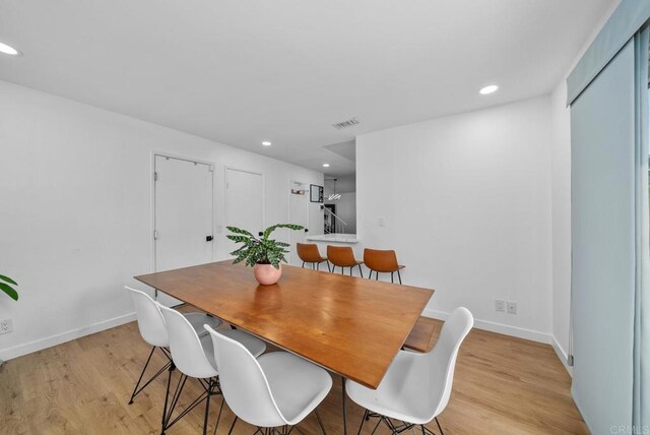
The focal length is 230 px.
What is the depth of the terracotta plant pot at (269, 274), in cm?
178.3
